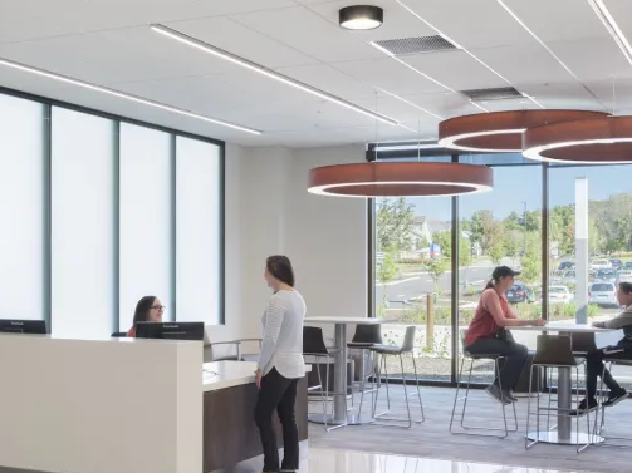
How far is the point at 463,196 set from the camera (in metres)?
13.4

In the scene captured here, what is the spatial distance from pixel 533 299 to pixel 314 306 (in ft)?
10.1

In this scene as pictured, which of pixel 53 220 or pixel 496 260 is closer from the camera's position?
pixel 53 220

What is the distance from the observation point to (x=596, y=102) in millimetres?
9990

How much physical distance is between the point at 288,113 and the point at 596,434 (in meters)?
4.80

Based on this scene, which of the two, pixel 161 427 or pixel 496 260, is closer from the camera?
pixel 161 427

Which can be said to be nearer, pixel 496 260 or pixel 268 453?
pixel 268 453

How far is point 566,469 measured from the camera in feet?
24.0

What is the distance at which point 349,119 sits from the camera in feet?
37.1

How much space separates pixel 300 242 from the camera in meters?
13.9

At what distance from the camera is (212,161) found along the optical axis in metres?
12.9

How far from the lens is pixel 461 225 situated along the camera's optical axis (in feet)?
43.9

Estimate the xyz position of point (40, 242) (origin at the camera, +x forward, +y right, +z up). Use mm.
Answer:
(9608, -2788, -64)

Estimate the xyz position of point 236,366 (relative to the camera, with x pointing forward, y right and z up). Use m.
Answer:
(7.24, -0.61, -1.00)

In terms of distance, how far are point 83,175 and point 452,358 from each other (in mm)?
5821

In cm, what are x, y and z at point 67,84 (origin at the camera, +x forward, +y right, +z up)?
(914, -239, 146)

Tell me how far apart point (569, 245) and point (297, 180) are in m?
3.96

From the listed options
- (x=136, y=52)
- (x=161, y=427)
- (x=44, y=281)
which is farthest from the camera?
(x=44, y=281)

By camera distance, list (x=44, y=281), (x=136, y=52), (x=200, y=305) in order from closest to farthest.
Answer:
(x=136, y=52) < (x=44, y=281) < (x=200, y=305)

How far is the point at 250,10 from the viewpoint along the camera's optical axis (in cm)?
669

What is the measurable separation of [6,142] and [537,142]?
503 cm

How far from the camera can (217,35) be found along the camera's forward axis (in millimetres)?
7378

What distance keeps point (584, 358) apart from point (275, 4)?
4.97 metres
